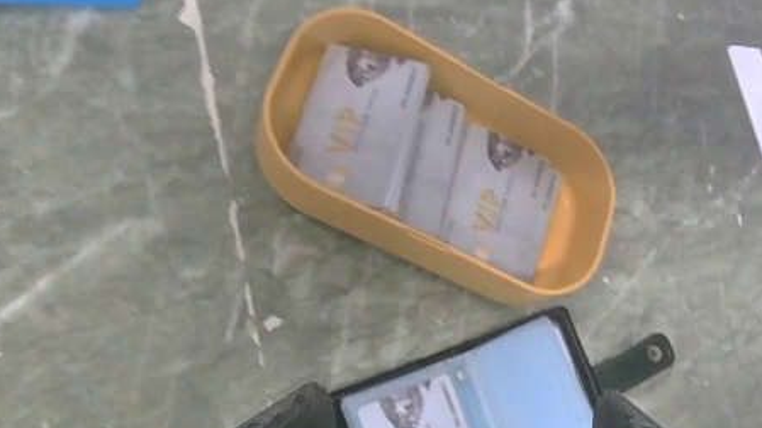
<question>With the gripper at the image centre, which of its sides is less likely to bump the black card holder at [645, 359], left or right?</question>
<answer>left</answer>
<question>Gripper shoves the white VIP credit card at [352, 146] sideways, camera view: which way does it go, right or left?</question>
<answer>left</answer>
